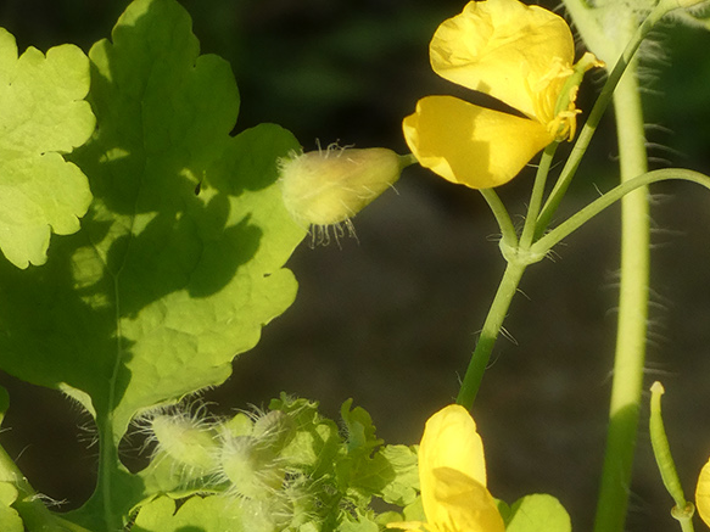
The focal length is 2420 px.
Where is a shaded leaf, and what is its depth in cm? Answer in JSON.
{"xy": [155, 234], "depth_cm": 19.7}
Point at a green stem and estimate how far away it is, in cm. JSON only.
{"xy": [622, 399], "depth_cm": 19.9}
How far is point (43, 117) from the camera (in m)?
0.18
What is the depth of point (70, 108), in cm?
18.3
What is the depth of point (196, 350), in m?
0.20
